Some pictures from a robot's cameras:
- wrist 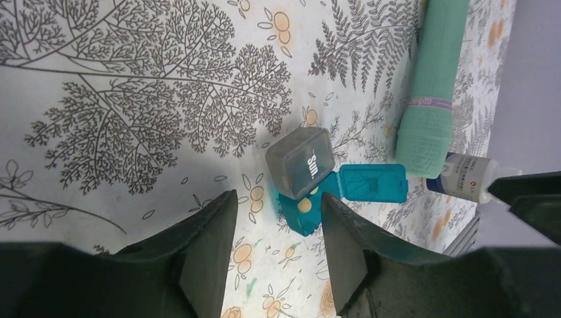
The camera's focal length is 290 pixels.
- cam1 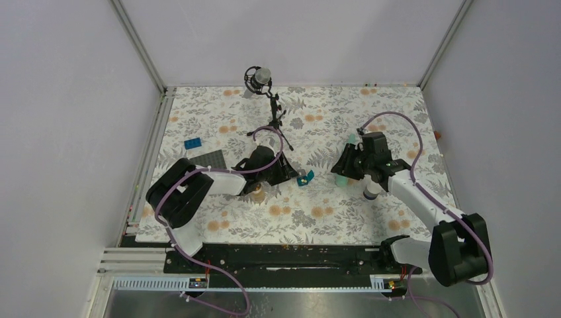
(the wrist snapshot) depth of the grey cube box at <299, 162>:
15.3cm
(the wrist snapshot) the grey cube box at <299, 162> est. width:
4.1cm
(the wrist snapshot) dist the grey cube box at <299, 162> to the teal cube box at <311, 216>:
3.8cm
